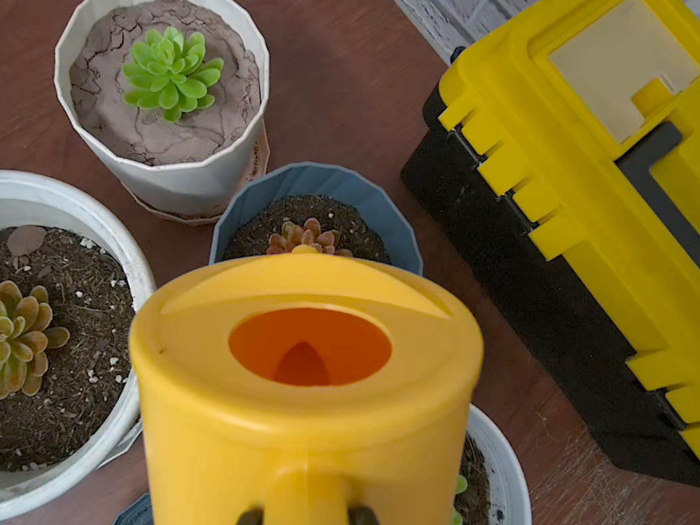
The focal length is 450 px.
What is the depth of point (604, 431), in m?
0.391
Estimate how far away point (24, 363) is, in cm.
26.3
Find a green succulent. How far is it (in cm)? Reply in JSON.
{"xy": [171, 74], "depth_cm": 29.7}
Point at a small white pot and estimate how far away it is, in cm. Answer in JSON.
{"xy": [184, 189], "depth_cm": 32.2}
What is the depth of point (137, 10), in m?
0.325
